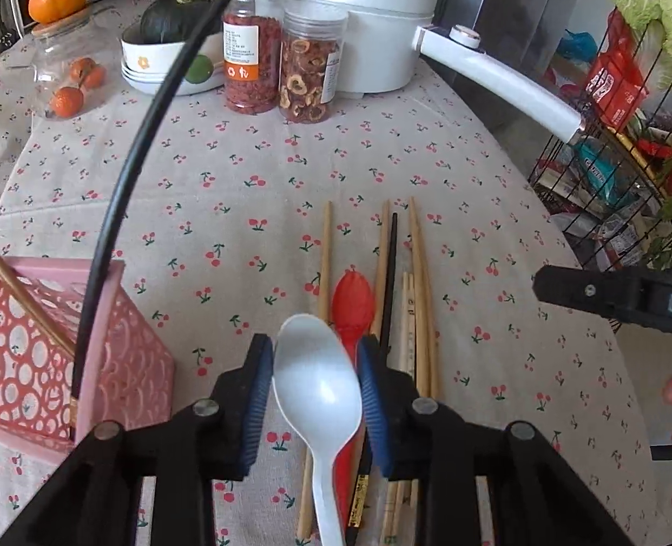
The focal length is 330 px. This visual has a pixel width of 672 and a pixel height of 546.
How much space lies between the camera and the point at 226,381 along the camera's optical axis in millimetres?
89

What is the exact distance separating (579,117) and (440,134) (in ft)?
0.55

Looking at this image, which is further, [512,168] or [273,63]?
[512,168]

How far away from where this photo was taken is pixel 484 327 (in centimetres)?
22.7

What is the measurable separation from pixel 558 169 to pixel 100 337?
59.1 cm

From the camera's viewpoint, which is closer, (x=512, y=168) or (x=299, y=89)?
(x=299, y=89)

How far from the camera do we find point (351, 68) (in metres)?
0.31

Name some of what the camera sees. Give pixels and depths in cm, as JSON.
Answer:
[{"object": "red spoon", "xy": [353, 299], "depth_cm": 21.2}, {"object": "white spoon", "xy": [322, 407], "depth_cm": 12.9}]

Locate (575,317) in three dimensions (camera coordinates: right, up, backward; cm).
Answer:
(21.8, -4.2, -24.2)

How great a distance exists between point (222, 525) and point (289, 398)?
9.5cm

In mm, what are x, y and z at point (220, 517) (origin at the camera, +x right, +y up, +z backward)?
(-59, -134, -136)

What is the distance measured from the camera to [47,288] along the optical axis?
0.10m

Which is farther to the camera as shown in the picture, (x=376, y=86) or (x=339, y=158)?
(x=376, y=86)

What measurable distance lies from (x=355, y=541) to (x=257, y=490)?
0.06m

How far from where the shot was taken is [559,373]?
213 mm

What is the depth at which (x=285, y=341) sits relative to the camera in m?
0.13

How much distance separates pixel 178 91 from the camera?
297mm

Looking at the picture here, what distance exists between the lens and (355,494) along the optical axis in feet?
0.50
